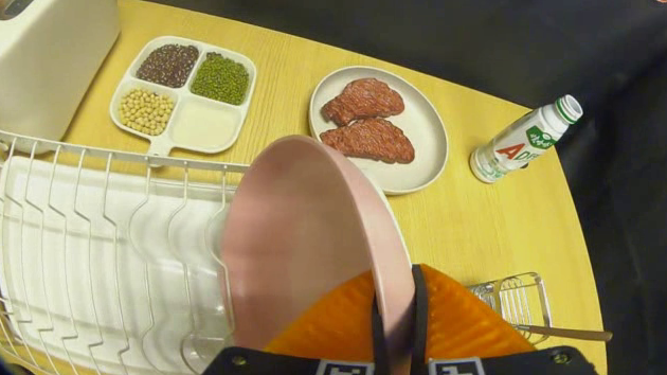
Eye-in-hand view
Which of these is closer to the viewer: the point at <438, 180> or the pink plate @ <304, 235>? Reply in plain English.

It looks like the pink plate @ <304, 235> is nearer.

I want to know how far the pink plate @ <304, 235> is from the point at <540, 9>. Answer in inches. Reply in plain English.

21.2 in

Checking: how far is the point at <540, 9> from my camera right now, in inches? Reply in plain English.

Maybe 16.4 in.

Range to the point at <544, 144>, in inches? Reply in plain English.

I'd estimate 14.9 in.

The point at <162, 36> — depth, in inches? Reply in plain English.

15.3 in, roughly.

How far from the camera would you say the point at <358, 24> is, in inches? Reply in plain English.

Looks like 19.1 in.

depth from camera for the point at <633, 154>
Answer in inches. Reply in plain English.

Roughly 23.3 in from the viewpoint.

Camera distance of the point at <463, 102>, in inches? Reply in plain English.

It's roughly 21.6 in from the lens.

